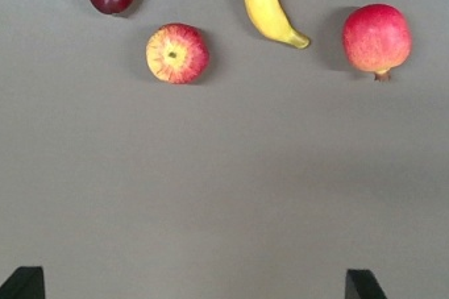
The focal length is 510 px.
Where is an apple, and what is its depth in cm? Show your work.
Location: (177, 50)
Opposite edges: (146, 53), (208, 53)
Apparent size = 208 - 146 = 62 px
Real size ≈ 7.0 cm
Depth = focal length · real size / apparent size = 510 · 7.0 / 62 = 57.6 cm
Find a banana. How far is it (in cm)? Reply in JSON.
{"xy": [265, 11], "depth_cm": 58.7}
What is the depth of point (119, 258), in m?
0.684
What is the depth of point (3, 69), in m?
0.644
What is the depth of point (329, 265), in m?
0.676
